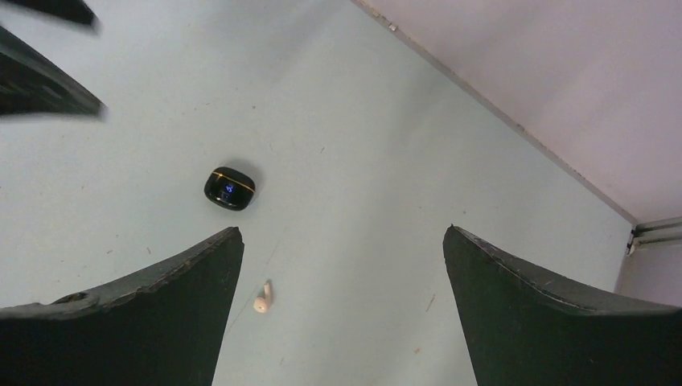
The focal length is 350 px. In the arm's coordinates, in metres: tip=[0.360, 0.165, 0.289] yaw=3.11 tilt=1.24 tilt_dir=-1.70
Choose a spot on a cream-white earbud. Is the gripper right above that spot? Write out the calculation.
Cream-white earbud: pixel (264, 301)
Spot straight below the gripper: (282, 285)
Error right in the picture ≈ -0.020 m
Error up in the picture ≈ -0.018 m
Picture right, in the arm's axes = (cos(yaw), sin(yaw)) = (cos(3.11), sin(3.11)) = (-1.000, 0.032)
Picture up, in the arm's axes = (-sin(yaw), cos(yaw)) = (-0.032, -1.000)
Move = error right * picture right + error up * picture up = -0.020 * (-1.000, 0.032) + (-0.018) * (-0.032, -1.000) = (0.021, 0.017) m
New position = tip + move = (0.360, 0.165) + (0.021, 0.017) = (0.381, 0.182) m
Distance to move = sqrt(0.021^2 + 0.017^2) = 0.027 m
Lined up (within 0.02 m)? 0.027 >= 0.02, so no
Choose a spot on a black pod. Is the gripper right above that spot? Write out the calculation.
Black pod: pixel (231, 186)
Spot straight below the gripper: (282, 285)
Error right in the picture ≈ -0.066 m
Error up in the picture ≈ 0.104 m
Picture right, in the arm's axes = (cos(yaw), sin(yaw)) = (cos(3.11), sin(3.11)) = (-1.000, 0.032)
Picture up, in the arm's axes = (-sin(yaw), cos(yaw)) = (-0.032, -1.000)
Move = error right * picture right + error up * picture up = -0.066 * (-1.000, 0.032) + 0.104 * (-0.032, -1.000) = (0.063, -0.106) m
New position = tip + move = (0.360, 0.165) + (0.063, -0.106) = (0.423, 0.059) m
Distance to move = sqrt(0.063^2 + (-0.106)^2) = 0.123 m
Lined up (within 0.02 m)? 0.123 >= 0.02, so no
